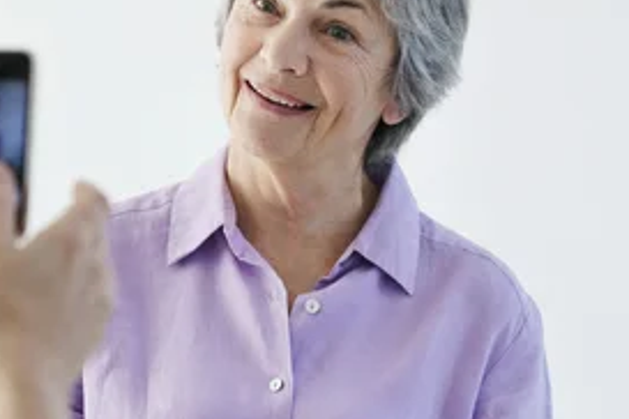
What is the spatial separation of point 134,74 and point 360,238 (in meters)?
2.15

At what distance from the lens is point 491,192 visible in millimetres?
4007

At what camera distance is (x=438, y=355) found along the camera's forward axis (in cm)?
187

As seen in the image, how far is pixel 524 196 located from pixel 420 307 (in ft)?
6.99

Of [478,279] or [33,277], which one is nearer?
[33,277]

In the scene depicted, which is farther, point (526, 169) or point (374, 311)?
point (526, 169)

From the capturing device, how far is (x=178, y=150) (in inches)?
157

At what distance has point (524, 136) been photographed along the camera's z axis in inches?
158

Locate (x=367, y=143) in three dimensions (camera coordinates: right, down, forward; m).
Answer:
(0.06, -0.07, 2.04)

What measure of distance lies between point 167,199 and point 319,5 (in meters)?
0.25

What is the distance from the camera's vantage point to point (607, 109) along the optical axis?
13.2 feet

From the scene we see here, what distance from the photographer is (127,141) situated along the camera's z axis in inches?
157

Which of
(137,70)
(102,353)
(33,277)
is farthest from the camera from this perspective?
(137,70)

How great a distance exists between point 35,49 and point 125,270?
2.20 metres

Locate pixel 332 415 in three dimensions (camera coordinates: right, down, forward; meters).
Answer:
(0.02, 0.20, 1.81)

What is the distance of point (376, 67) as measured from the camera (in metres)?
1.97

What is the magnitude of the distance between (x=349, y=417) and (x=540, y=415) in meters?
0.23

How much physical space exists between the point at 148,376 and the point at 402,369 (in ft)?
0.81

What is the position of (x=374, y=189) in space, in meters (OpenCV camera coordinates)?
(0.06, -0.02, 2.04)

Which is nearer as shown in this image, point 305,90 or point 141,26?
point 305,90

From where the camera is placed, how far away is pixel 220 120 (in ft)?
13.1

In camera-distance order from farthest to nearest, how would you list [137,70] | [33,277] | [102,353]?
1. [137,70]
2. [102,353]
3. [33,277]

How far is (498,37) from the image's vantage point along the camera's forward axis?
4.04m
